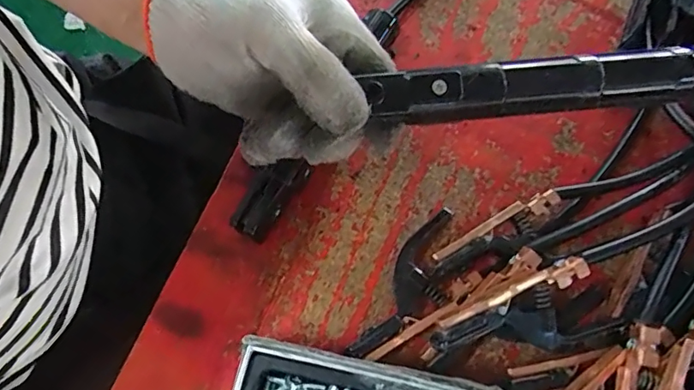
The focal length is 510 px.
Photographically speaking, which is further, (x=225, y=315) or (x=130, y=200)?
(x=130, y=200)

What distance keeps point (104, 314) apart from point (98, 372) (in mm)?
41

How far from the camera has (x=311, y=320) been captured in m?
0.33

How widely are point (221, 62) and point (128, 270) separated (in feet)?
0.71

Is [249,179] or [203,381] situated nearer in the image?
[203,381]

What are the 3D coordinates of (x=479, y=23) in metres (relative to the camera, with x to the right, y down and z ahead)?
(0.107, -0.138, 0.423)

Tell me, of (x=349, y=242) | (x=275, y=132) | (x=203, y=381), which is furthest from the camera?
(x=349, y=242)

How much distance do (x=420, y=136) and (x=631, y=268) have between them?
0.557ft

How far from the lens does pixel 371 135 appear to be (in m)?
0.29

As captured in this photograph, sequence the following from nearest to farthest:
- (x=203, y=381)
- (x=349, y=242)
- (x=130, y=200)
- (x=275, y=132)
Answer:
(x=275, y=132), (x=203, y=381), (x=349, y=242), (x=130, y=200)

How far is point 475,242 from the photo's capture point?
0.33 m

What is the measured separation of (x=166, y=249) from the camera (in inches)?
16.73

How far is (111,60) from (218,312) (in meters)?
0.28

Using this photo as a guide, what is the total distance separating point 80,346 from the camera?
360 millimetres

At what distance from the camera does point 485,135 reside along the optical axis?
384mm

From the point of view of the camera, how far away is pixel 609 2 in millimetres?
433

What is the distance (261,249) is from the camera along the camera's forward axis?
350 millimetres

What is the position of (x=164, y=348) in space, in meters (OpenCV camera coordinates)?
(-0.117, 0.099, 0.326)

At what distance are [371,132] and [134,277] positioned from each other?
234 millimetres

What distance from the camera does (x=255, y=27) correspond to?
244mm

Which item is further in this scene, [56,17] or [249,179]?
[56,17]

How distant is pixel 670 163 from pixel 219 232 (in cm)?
31.4

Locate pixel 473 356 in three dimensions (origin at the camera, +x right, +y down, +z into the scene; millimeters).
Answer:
(82, 105, 329)
